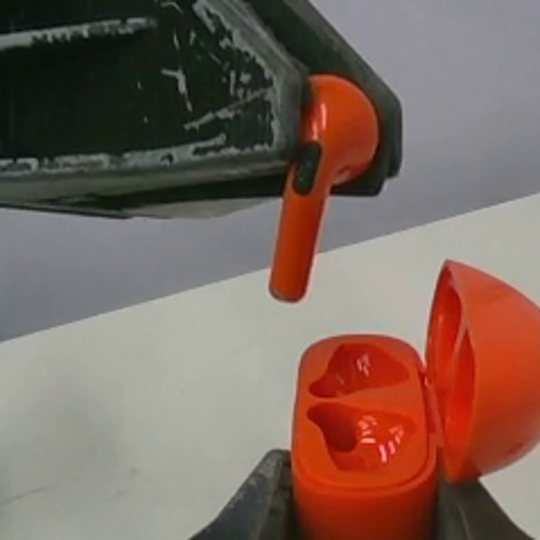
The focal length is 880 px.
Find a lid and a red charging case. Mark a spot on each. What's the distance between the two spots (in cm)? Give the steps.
Lid: at (495, 351), depth ≈ 11.8 cm
Red charging case: at (385, 423), depth ≈ 13.1 cm
Offset in the image plane ≈ 1.8 cm
Depth offset = 13.1 - 11.8 = 1.3 cm
Distance = √(offset in the image plane² + depth offset²) = √(1.8² + 1.3²) = 2.2 cm
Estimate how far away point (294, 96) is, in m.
0.123
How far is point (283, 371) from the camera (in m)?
0.611
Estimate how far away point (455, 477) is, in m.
0.123
